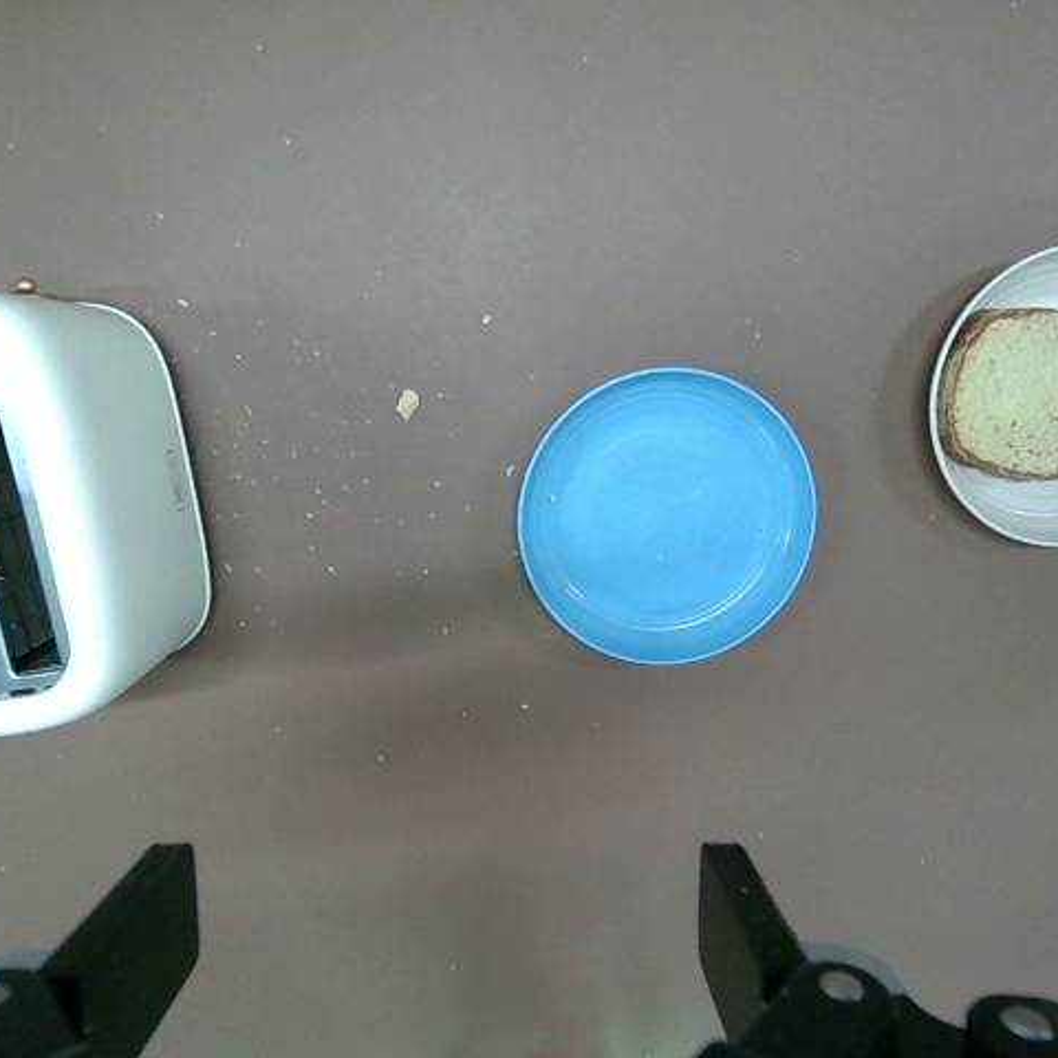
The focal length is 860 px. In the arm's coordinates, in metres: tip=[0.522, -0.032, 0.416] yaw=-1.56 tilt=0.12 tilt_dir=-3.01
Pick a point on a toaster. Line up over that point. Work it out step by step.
Toaster: pixel (36, 408)
Spot straight below the gripper: (480, 499)
Gap right in the image ≈ -0.207 m
Gap up in the image ≈ 0.075 m
Image right, in the arm's axes = (cos(yaw), sin(yaw)) = (cos(-1.56), sin(-1.56)) = (0.011, -1.000)
Image up, in the arm's axes = (-sin(yaw), cos(yaw)) = (1.000, 0.011)
Move = gap right × image right + gap up × image up = -0.207 × (0.011, -1.000) + 0.075 × (1.000, 0.011) = (0.073, 0.208) m
Goal = tip + move = (0.522, -0.032) + (0.073, 0.208) = (0.595, 0.176) m
Distance to move = √(0.073² + 0.208²) = 0.220 m
Lined up before moving (within 0.02 m)? 0.220 ≥ 0.02, so no
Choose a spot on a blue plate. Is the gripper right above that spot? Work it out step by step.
Blue plate: pixel (666, 501)
Spot straight below the gripper: (480, 499)
Gap right in the image ≈ 0.126 m
Gap up in the image ≈ -0.003 m
Image right, in the arm's axes = (cos(yaw), sin(yaw)) = (cos(-1.56), sin(-1.56)) = (0.011, -1.000)
Image up, in the arm's axes = (-sin(yaw), cos(yaw)) = (1.000, 0.011)
Move = gap right × image right + gap up × image up = 0.126 × (0.011, -1.000) + (-0.003) × (1.000, 0.011) = (-0.002, -0.126) m
Goal = tip + move = (0.522, -0.032) + (-0.002, -0.126) = (0.520, -0.158) m
Distance to move = √((-0.002)² + (-0.126)²) = 0.126 m
Lined up (within 0.02 m)? 0.126 ≥ 0.02, so no
